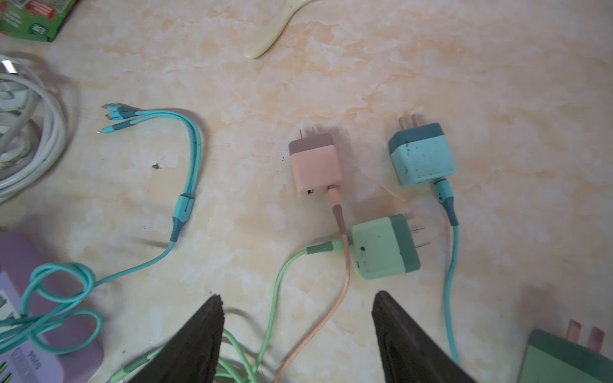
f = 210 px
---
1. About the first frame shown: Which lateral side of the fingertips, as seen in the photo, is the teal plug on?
right
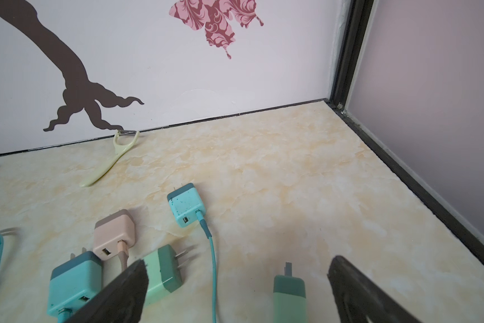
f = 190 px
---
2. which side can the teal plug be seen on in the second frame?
left
